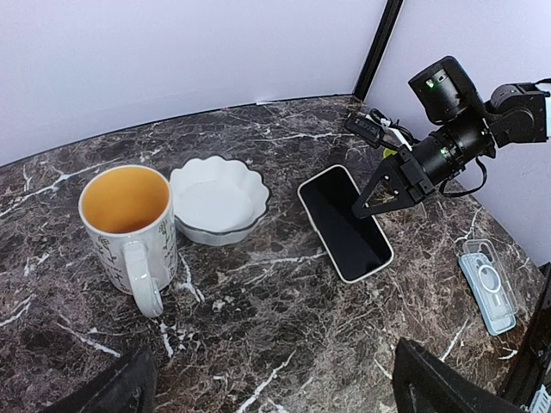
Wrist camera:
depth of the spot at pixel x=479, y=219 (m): 0.523
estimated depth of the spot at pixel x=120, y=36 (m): 0.395
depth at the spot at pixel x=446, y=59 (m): 0.261
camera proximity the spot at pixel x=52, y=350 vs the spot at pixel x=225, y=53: spot at pixel x=52, y=350
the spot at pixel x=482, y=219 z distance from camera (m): 0.525
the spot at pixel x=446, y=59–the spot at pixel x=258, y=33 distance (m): 0.404
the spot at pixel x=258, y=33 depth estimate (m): 0.539
